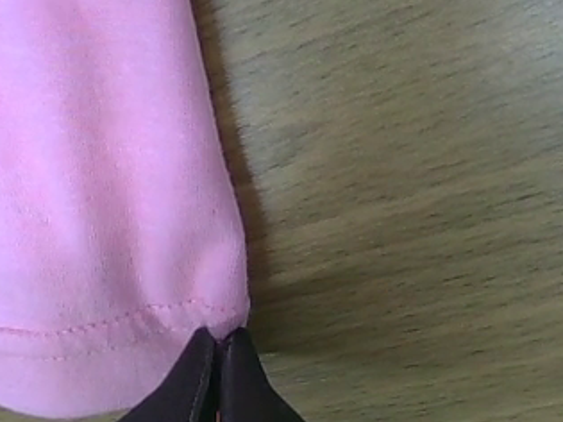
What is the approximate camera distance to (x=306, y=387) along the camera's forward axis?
0.153m

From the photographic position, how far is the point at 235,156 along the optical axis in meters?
0.133

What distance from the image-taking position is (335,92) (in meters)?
0.125

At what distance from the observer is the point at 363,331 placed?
0.474ft

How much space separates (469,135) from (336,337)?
5.0cm

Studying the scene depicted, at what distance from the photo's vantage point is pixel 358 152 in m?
0.128

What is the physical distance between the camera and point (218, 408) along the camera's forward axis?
0.106m

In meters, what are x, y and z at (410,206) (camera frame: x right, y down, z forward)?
(0.024, -0.001, 0.131)

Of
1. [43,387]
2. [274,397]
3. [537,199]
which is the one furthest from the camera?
[43,387]

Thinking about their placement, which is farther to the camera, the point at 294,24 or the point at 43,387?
the point at 43,387

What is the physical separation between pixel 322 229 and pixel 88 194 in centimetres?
4.5

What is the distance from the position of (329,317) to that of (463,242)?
0.031 metres

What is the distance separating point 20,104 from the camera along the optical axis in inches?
5.06

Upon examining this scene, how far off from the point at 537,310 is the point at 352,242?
3.7cm

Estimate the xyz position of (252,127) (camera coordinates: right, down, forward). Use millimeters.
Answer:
(-5, -15, 130)

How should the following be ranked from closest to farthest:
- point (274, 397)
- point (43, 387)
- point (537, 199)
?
point (274, 397), point (537, 199), point (43, 387)

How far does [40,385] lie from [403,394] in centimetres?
7.9

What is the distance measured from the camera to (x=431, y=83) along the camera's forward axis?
4.75 inches

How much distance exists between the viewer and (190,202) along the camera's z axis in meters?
0.131

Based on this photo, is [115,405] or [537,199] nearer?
[537,199]

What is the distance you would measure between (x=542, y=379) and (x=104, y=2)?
0.110m

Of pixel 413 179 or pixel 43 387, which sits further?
pixel 43 387

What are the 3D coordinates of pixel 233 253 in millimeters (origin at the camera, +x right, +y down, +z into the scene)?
(-9, 8, 136)
